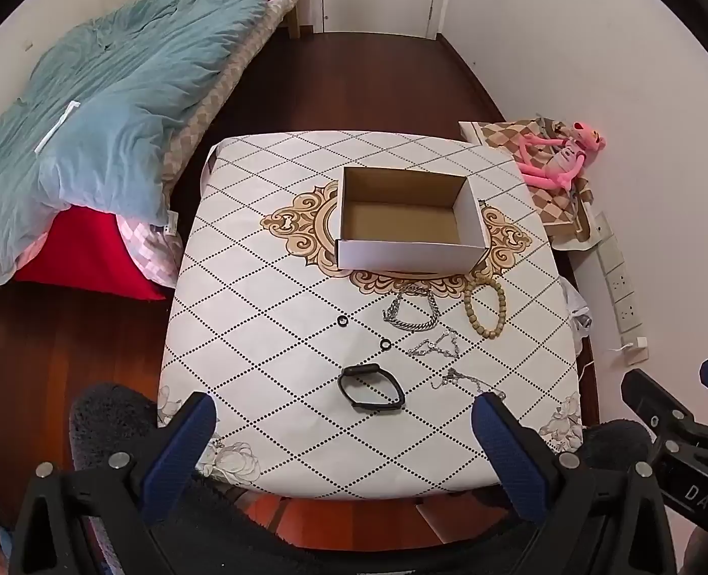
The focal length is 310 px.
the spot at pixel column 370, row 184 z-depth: 42.3 centimeters
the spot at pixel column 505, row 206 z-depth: 47.4 centimeters
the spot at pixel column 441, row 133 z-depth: 124.5 centimeters
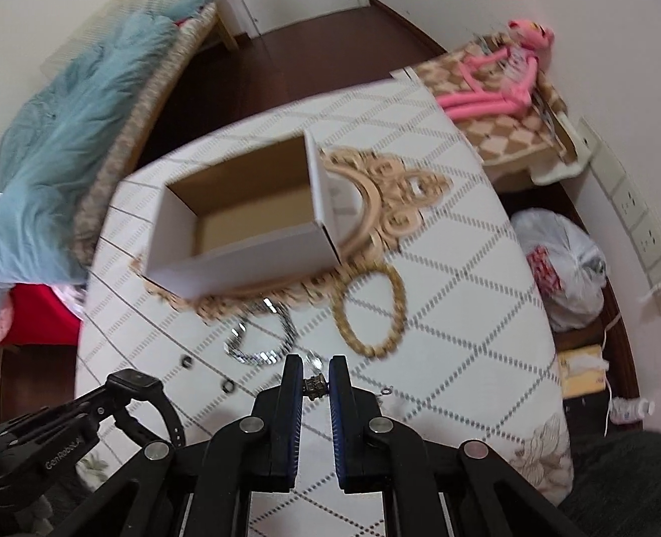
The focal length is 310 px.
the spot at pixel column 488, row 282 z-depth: 24.9 centimeters
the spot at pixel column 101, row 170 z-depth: 56.2 centimeters
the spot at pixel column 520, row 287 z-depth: 23.9 centimeters
